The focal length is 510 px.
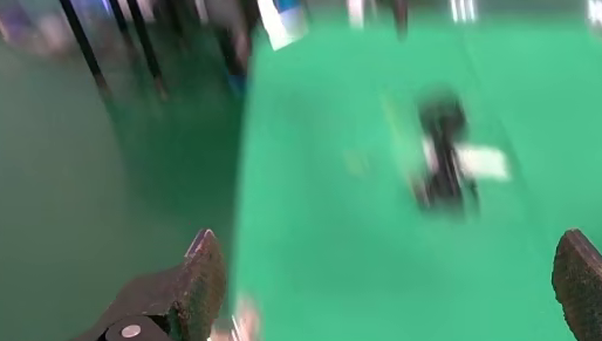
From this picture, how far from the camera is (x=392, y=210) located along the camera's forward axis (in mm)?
570

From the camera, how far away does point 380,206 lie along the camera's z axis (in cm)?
57.5

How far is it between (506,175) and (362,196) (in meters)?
0.18

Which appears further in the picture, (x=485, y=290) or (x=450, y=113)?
(x=450, y=113)

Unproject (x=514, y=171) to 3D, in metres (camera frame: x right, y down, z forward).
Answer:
(0.262, 0.001, 0.605)

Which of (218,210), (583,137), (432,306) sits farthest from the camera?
(218,210)

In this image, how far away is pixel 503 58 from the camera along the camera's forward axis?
30.78 inches

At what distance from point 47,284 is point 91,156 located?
0.49 meters

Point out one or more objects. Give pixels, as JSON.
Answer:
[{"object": "blurred cord", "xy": [444, 154]}]

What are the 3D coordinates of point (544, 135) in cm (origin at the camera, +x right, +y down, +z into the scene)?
(32.0, -4.7, 65.0)

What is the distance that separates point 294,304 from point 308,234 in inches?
3.41

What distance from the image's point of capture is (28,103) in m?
1.95

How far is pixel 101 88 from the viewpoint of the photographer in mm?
2006

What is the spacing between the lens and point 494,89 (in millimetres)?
726

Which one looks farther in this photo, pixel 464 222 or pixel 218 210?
pixel 218 210

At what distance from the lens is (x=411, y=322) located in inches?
18.47

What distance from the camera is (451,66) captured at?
77.1 centimetres

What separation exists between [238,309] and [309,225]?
0.12 metres
